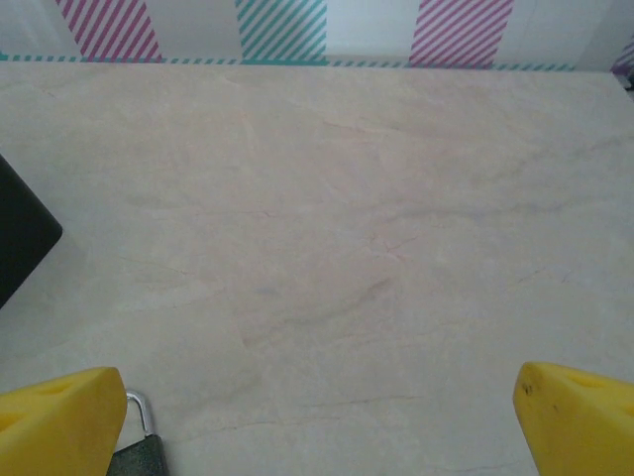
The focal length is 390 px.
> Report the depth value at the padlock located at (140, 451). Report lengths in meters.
0.177
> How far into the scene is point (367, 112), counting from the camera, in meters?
0.343
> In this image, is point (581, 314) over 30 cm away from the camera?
Nope.
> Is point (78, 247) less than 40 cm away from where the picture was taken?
Yep.
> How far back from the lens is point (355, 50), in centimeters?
39.8
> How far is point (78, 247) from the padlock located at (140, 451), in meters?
0.144
